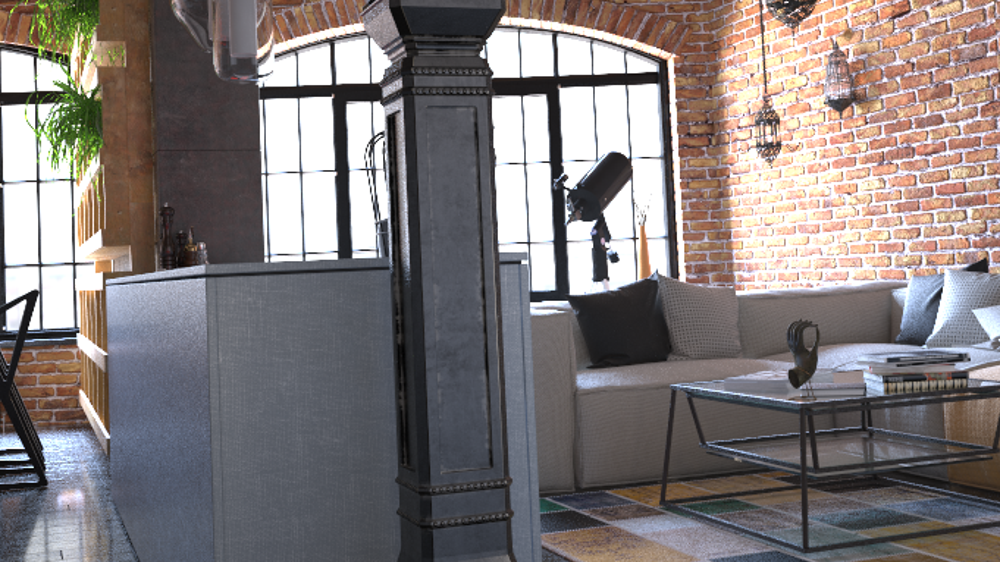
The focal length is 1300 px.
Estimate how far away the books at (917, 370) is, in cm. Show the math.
Edges: (868, 369), (956, 370)
True size ≈ 26.4 cm
Apparent size = √((956 - 868)² + (370 - 369)²) = 88 px
Distance from the camera = focal length × true size / apparent size = 1300 × 26.4 / 88 = 390.0 cm
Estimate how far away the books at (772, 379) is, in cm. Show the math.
Edges: (723, 382), (833, 380)
True size ≈ 34.4 cm
Apparent size = √((833 - 723)² + (382 - 380)²) = 110 px
Distance from the camera = focal length × true size / apparent size = 1300 × 34.4 / 110 = 406.5 cm
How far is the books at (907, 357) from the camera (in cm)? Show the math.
Edges: (858, 361), (968, 355)
True size ≈ 32.8 cm
Apparent size = √((968 - 858)² + (361 - 355)²) = 110 px
Distance from the camera = focal length × true size / apparent size = 1300 × 32.8 / 110 = 387.6 cm
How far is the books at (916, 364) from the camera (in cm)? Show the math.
Edges: (868, 366), (962, 361)
True size ≈ 28.1 cm
Apparent size = √((962 - 868)² + (366 - 361)²) = 94 px
Distance from the camera = focal length × true size / apparent size = 1300 × 28.1 / 94 = 388.6 cm
